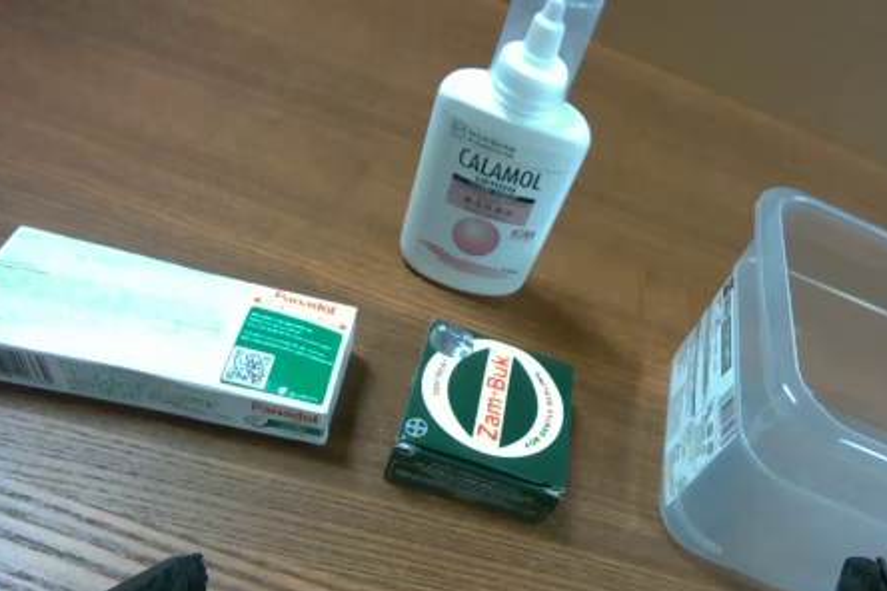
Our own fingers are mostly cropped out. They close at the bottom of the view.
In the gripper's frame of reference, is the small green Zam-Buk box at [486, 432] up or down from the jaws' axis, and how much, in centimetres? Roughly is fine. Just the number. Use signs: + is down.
+5
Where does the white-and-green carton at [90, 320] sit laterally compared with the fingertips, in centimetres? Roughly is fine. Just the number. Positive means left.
+14
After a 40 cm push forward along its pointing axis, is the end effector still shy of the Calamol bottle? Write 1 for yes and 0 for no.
0
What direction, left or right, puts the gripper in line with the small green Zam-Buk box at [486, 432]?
left
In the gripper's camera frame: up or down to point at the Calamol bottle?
up
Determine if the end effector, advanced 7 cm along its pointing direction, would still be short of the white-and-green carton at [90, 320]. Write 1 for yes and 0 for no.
1
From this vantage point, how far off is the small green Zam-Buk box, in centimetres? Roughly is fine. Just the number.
23
